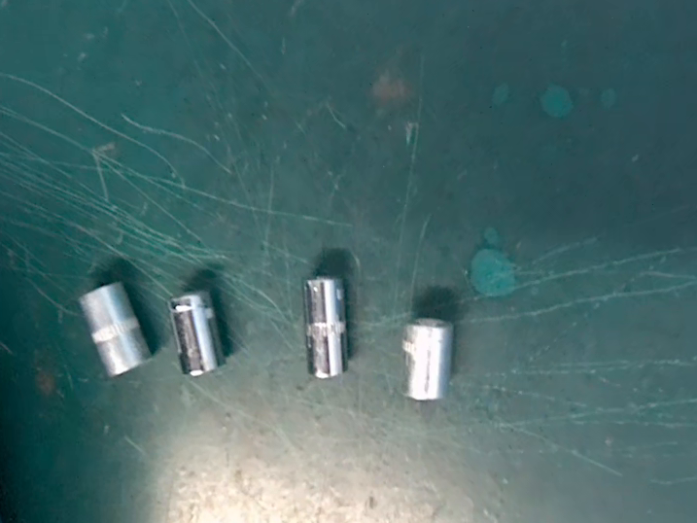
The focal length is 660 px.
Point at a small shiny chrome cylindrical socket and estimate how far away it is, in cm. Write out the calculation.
Position in the image: (106, 305)
Edges: (99, 288), (130, 369)
Apparent size = √((130 - 99)² + (369 - 288)²) = 87 px
Real size ≈ 2.3 cm
Distance = focal length × real size / apparent size = 660 × 2.3 / 87 = 17.4 cm
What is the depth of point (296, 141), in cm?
18.3
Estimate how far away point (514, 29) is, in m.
0.173
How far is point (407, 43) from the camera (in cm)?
17.7
